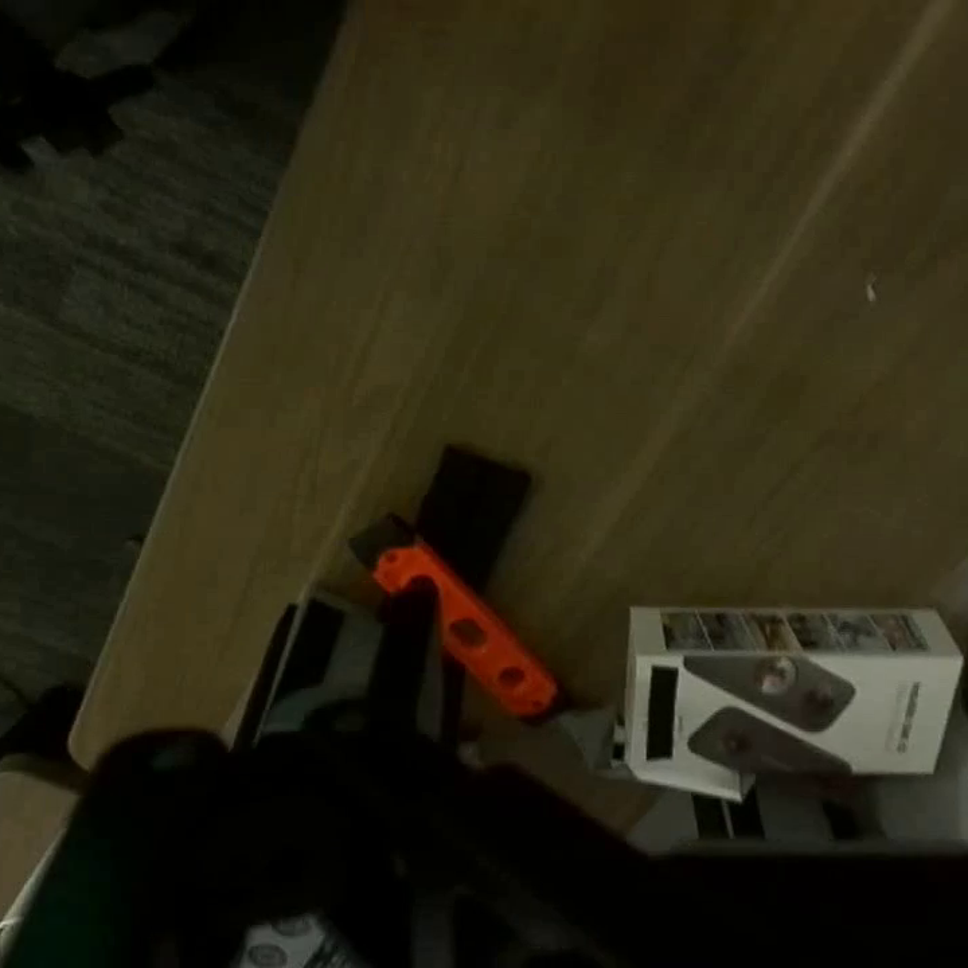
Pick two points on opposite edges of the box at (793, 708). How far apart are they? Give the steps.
Actual size ~ 12.6 cm
Edge pixels: (793, 771), (794, 610)
Size in the image = sqrt((794 - 793)**2 + (771 - 610)**2) = 161 px
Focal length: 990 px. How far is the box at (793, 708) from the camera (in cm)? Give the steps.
Depth = focal length * actual size / size in the image = 990 * 12.6 / 161 = 77.5 cm
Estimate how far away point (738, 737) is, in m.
0.746
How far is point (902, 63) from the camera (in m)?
0.562
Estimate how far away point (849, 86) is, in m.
0.568
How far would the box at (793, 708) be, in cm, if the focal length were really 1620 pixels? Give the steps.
Depth = focal length * actual size / size in the image = 1620 * 12.6 / 161 = 126.8 cm
